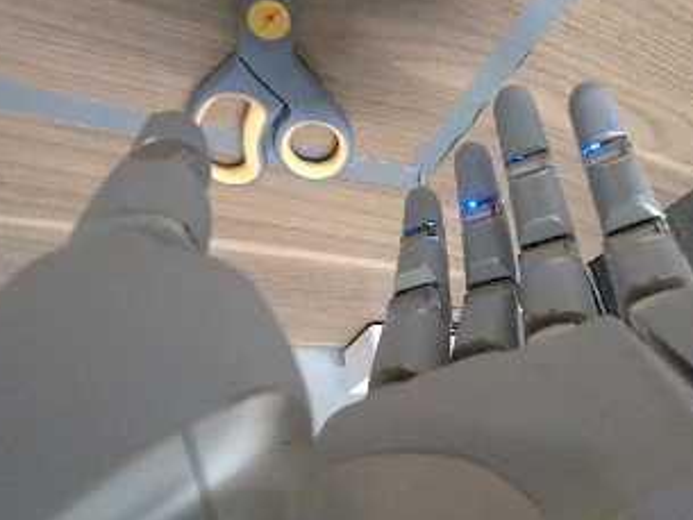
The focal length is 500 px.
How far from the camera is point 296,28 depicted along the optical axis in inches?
8.32

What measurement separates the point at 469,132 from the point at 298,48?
10.7cm

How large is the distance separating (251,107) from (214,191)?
0.08 m

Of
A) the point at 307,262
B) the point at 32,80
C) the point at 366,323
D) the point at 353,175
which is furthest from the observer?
the point at 366,323

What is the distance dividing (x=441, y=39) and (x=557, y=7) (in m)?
0.05

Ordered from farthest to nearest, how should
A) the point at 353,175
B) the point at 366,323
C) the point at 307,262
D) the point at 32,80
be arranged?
1. the point at 366,323
2. the point at 307,262
3. the point at 353,175
4. the point at 32,80

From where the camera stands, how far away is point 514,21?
21.6cm

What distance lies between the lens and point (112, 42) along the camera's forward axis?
0.21 metres

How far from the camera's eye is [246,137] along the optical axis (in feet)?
0.82

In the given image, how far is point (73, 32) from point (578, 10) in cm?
21.3

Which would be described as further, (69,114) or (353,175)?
(353,175)

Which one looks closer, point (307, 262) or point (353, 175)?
point (353, 175)

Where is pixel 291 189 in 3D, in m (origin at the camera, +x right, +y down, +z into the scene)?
(-0.031, -0.040, 0.305)

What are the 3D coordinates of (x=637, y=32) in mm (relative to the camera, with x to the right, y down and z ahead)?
(140, -101, 225)

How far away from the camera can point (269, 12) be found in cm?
18.8

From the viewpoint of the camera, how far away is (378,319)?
1.621 ft

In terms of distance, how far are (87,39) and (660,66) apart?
0.888 ft

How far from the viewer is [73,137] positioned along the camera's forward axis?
25.6 centimetres

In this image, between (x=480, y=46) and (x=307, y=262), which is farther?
(x=307, y=262)

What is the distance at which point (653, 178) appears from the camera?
32.8 centimetres

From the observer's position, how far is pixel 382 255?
15.24 inches

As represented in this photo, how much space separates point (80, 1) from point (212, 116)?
2.72 inches

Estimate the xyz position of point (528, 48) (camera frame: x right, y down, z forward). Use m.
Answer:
(0.087, -0.093, 0.228)
